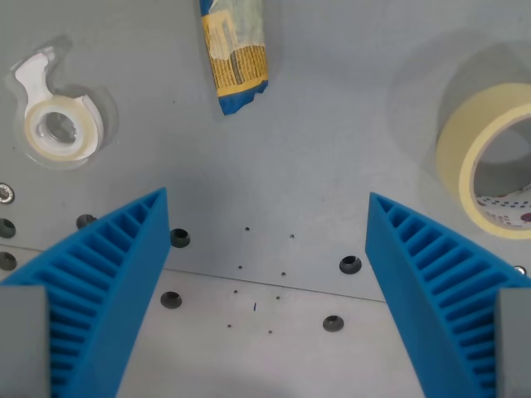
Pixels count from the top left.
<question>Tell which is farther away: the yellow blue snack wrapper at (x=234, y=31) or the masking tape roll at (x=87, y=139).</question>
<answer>masking tape roll</answer>
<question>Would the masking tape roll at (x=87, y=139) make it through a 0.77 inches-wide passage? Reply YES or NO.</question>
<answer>NO</answer>
